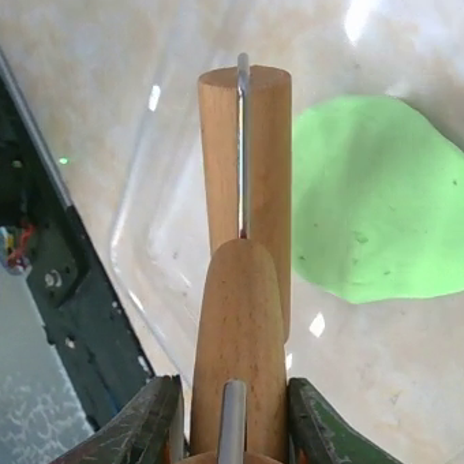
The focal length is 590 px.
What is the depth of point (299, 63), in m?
0.255
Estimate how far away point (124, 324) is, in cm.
42.1
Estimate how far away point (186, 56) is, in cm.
30.7
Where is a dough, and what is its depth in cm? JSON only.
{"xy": [393, 201], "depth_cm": 23.2}
